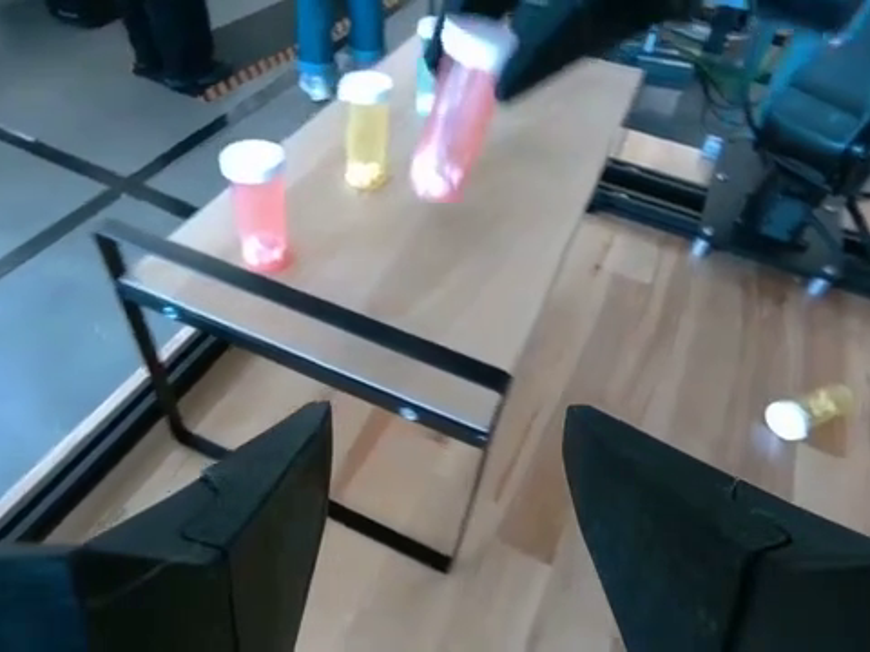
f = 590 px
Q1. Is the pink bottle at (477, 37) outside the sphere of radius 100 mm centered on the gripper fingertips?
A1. yes

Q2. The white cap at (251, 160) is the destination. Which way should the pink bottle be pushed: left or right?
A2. left

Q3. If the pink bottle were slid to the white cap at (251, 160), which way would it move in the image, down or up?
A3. down

